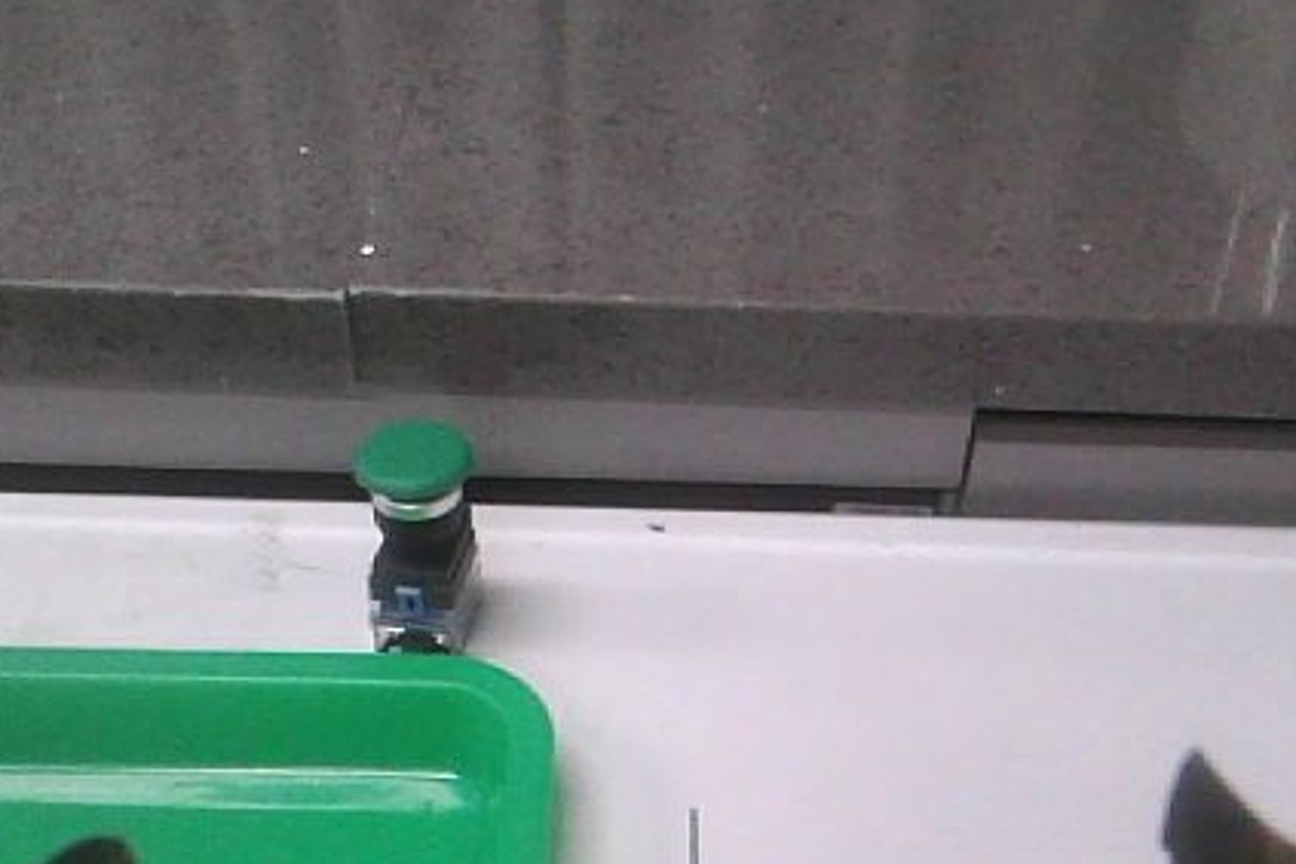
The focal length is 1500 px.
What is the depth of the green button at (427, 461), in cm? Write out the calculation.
Actual span ≈ 3.7 cm
Edge pixels: (356, 461), (473, 461)
Apparent span = 473 - 356 = 117 px
Distance from the camera = focal length × actual span / apparent span = 1500 × 3.7 / 117 = 47.4 cm
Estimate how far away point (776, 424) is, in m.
0.565
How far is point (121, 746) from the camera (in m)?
0.468
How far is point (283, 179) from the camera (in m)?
0.585
